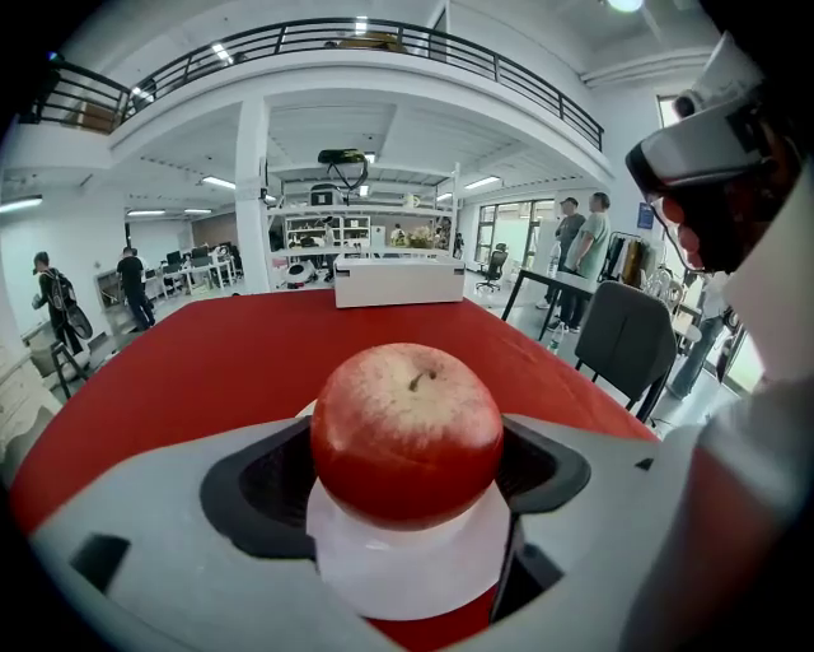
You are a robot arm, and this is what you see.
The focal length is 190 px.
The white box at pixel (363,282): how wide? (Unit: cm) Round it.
8cm
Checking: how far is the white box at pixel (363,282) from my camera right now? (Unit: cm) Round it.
32cm
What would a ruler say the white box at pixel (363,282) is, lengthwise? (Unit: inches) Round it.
10in
